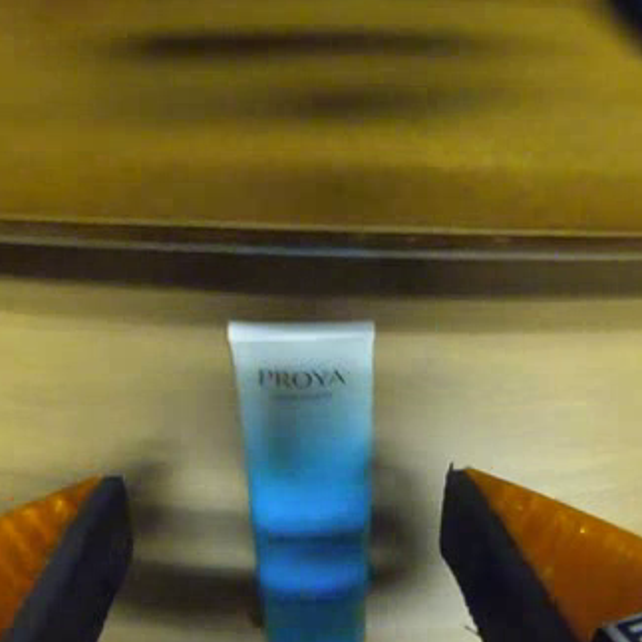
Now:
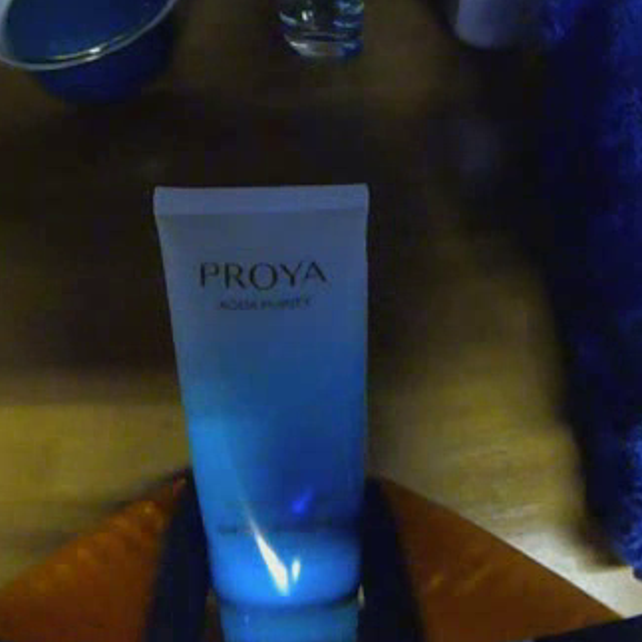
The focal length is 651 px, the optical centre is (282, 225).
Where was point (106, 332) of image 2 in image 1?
out of view
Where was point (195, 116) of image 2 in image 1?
out of view
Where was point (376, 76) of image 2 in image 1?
out of view
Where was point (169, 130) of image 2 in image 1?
out of view
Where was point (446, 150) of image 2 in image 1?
out of view
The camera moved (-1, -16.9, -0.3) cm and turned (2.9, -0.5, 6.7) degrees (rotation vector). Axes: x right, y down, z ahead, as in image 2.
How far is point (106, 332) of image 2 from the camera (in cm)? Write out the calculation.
Match in image 1: out of view, so can't triangulate
Estimated depth ~ 21.0 cm
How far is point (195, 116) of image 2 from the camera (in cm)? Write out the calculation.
Match in image 1: out of view, so can't triangulate
Estimated depth ~ 26.0 cm
